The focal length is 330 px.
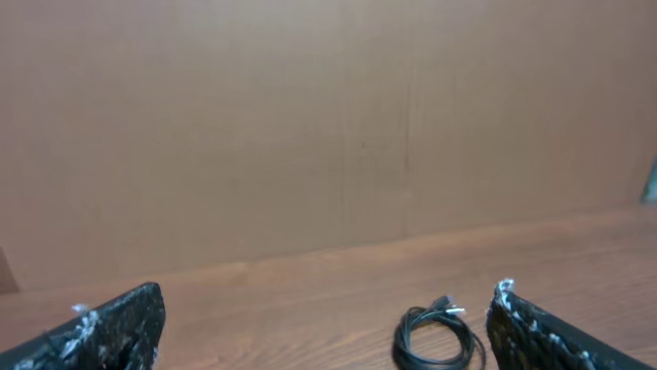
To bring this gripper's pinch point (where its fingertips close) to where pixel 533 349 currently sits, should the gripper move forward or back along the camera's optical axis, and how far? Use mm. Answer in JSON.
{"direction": "back", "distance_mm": 20}

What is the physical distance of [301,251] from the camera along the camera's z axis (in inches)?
29.87

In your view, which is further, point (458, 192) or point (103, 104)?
point (458, 192)

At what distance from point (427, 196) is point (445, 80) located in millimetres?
258

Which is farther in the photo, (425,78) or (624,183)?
(624,183)

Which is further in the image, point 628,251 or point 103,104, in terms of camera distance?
point 628,251

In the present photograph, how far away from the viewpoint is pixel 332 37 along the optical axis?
619 mm

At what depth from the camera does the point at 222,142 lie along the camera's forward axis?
64.6cm

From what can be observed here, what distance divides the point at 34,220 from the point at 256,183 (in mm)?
423

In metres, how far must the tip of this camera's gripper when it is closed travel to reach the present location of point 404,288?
0.567

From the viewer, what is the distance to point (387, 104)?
2.236ft

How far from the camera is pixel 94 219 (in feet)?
2.133

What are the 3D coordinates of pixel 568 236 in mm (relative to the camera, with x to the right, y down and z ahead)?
(546, 117, 755)

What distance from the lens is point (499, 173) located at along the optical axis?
31.01 inches

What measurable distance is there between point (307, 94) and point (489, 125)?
412 millimetres

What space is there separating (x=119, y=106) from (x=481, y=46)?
2.317 ft

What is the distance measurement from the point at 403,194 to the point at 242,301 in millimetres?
409

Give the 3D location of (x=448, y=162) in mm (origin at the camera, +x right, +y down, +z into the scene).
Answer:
(268, -51, 753)

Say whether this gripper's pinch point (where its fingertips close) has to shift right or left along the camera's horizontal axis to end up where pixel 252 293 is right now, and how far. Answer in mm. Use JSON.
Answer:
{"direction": "left", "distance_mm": 146}

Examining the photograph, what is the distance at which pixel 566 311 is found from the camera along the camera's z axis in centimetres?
54.2

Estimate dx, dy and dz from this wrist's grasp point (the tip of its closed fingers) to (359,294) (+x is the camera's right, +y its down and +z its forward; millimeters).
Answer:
(56, 166, 517)

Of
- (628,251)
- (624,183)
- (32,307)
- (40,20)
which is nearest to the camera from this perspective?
(40,20)

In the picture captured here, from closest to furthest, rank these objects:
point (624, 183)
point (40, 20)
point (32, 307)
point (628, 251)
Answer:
point (40, 20)
point (32, 307)
point (628, 251)
point (624, 183)

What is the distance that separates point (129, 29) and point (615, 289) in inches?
37.60

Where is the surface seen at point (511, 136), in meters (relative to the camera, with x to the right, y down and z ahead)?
(0.418, -0.113, 0.760)

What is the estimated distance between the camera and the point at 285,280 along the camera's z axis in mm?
664

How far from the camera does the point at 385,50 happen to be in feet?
2.115
